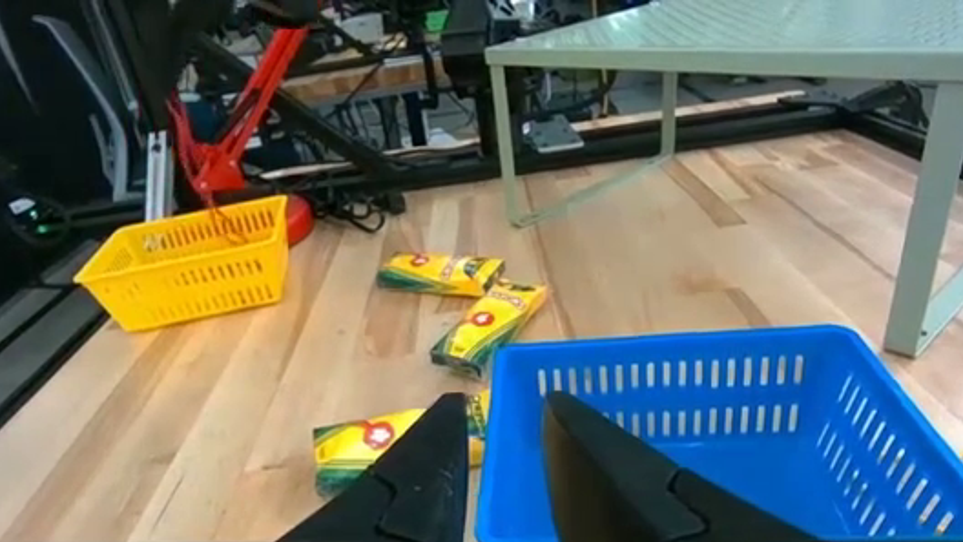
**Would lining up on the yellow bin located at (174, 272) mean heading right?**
Nope

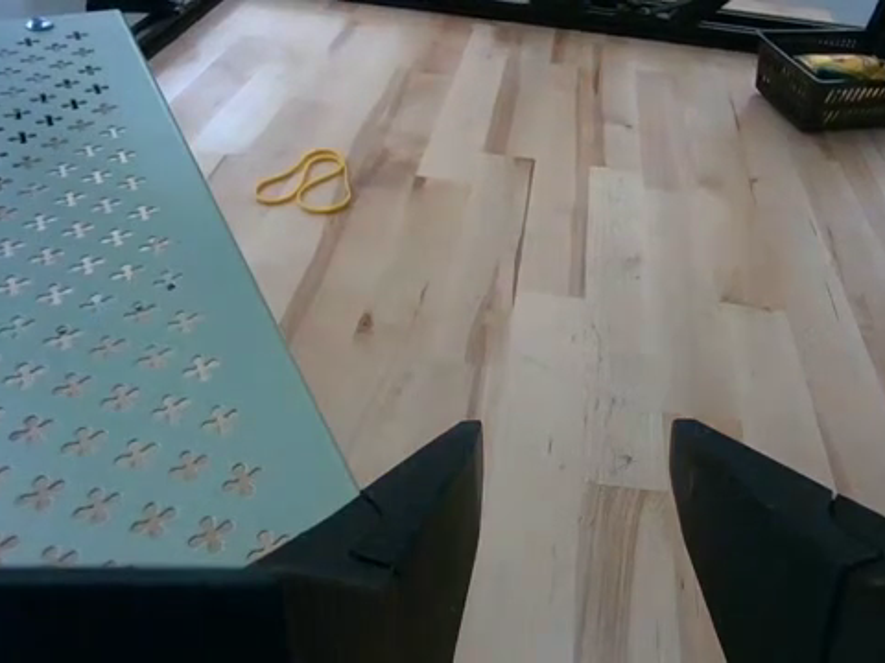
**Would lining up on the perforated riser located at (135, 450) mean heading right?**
Nope

